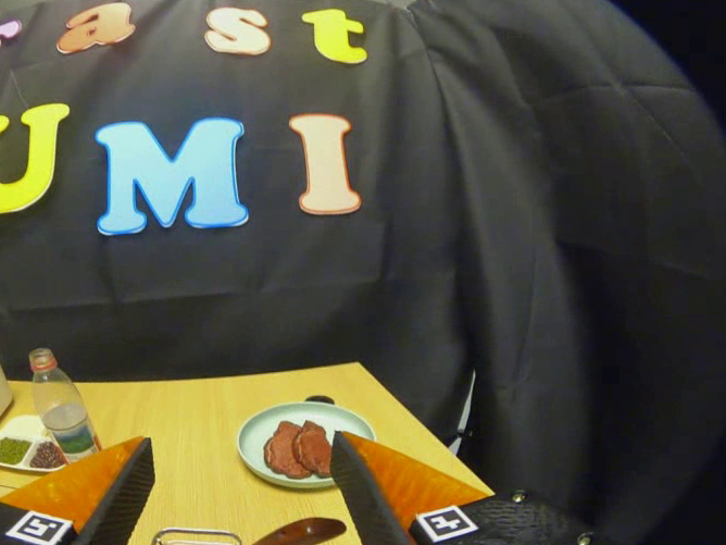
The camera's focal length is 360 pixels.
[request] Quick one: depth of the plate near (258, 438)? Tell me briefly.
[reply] The depth is 41.6 centimetres.
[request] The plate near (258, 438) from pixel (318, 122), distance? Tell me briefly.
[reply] Just about 76.7 centimetres.
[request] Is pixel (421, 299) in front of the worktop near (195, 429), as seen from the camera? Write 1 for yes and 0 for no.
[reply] 0
